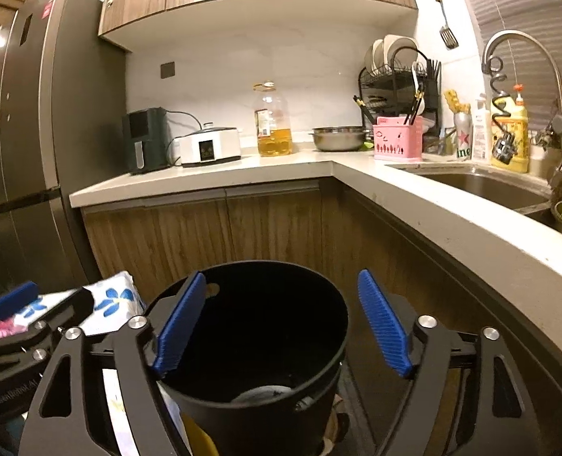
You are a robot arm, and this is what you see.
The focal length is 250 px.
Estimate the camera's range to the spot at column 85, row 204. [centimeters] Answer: approx. 70.0 cm
